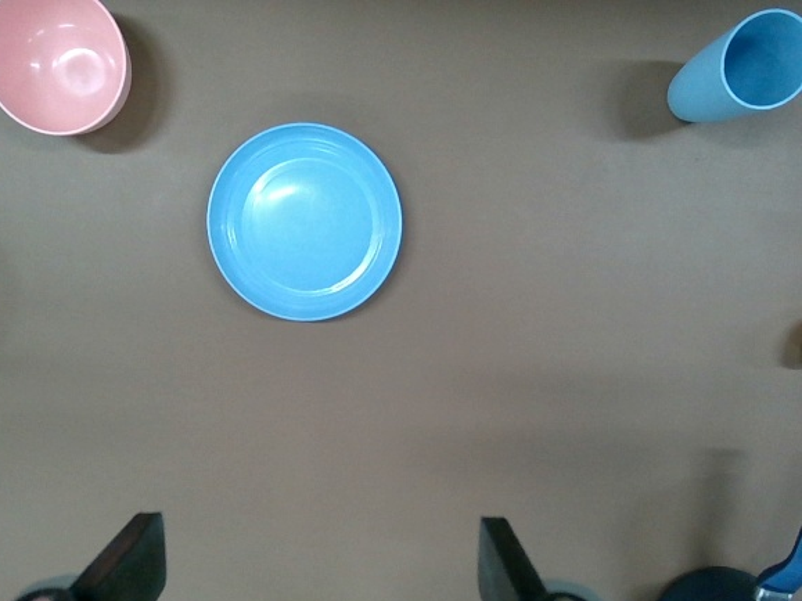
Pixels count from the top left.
Input: Depth of the blue plate at pixel 305,211 from the viewer (inches)? Just the number.
Output: 22.1
Input: Does the hand have to go higher or lower in its camera image to point at the blue plate at pixel 305,211?
Output: up
Input: Which way to the blue plate at pixel 305,211 from the tool tip, left or right?
Output: left
